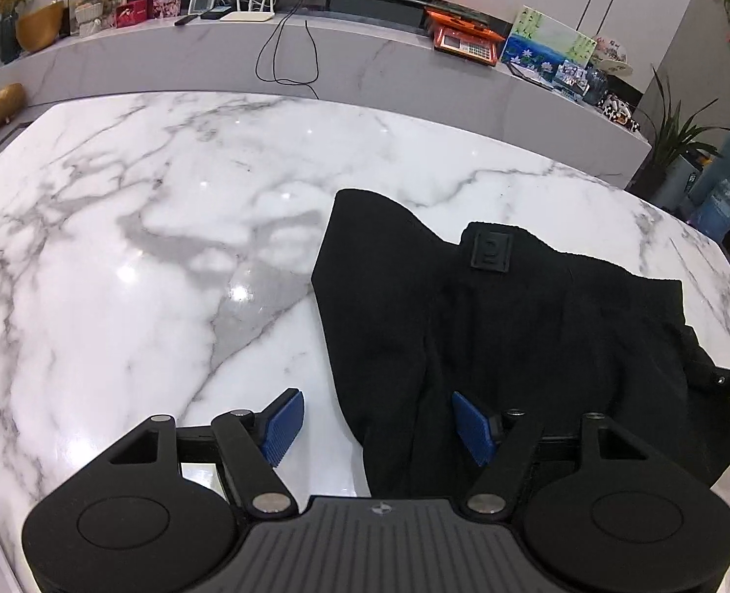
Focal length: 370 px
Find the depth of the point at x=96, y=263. From the lens, the point at x=96, y=263 is about 190 millimetres away.
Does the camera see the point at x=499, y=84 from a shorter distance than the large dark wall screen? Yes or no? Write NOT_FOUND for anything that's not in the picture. NOT_FOUND
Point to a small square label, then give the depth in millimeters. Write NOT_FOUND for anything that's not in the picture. x=490, y=248, 172 millimetres
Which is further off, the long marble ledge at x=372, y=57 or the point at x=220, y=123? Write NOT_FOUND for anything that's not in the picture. Of the long marble ledge at x=372, y=57 and the point at x=220, y=123, the one with the larger depth is the long marble ledge at x=372, y=57.
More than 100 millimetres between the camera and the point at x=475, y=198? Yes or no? yes
